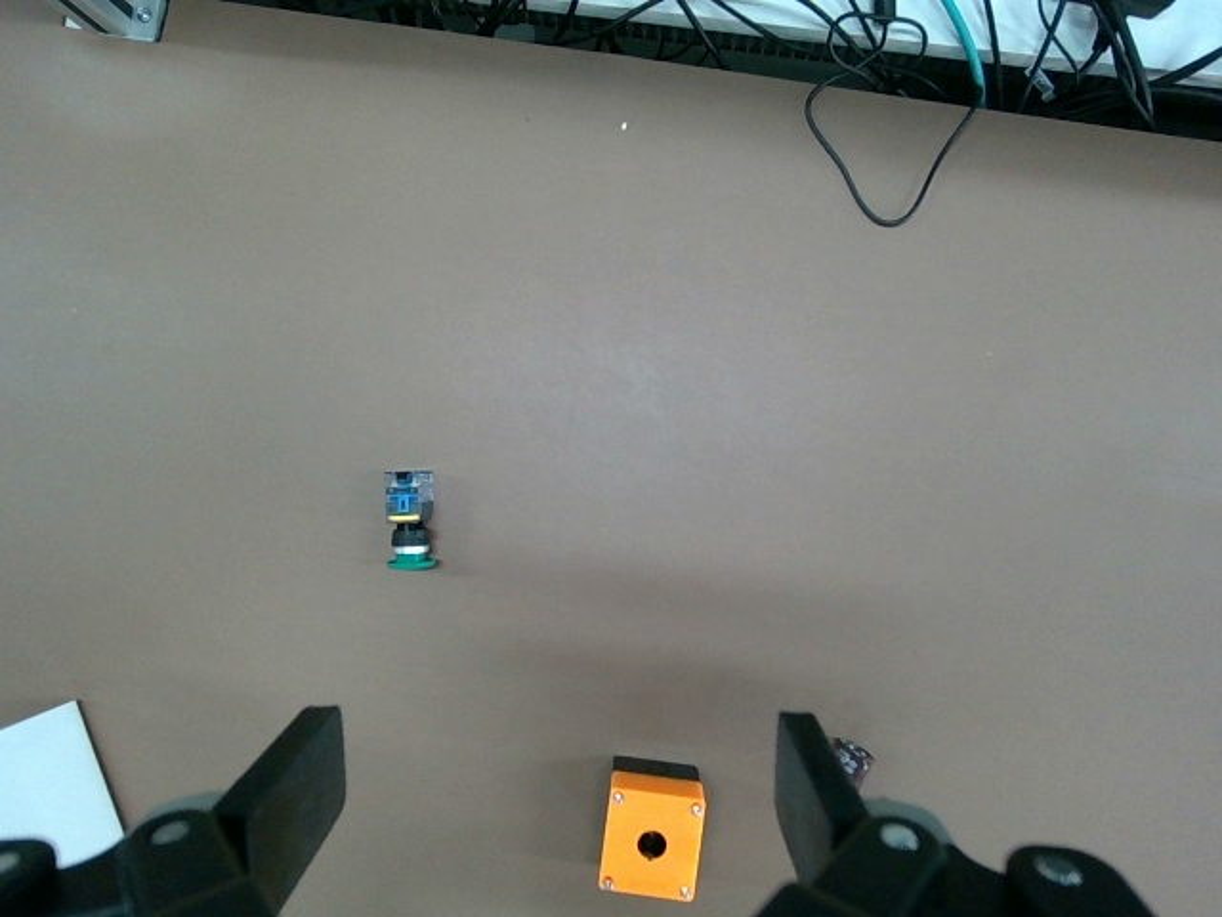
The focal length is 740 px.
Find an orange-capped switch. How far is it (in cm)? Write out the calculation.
Position in the image: (655, 803)
Edge pixels: (605, 823), (702, 835)
Span in pixels = sqrt((702 - 605)**2 + (835 - 823)**2) = 98 px
True span ~ 7.3 cm
Depth = focal length * true span / span in pixels = 740 * 7.3 / 98 = 55.1 cm
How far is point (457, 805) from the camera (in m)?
0.62
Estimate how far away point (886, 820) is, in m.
0.11
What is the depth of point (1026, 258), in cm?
60.0
